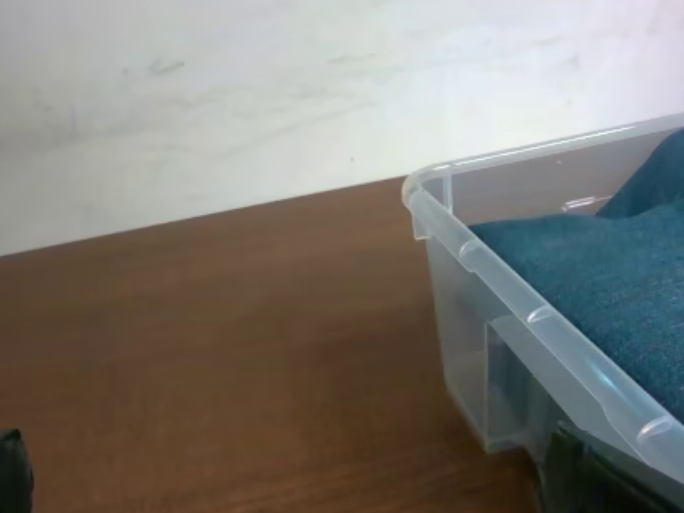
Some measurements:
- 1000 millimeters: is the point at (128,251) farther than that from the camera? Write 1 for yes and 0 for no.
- 0
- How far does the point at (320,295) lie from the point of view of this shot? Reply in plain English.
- Roughly 444 millimeters.
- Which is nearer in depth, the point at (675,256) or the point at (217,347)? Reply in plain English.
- The point at (675,256), I think.
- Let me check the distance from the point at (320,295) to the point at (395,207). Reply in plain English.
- Roughly 173 millimeters.
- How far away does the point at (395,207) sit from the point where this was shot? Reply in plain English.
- Depth: 575 millimeters.
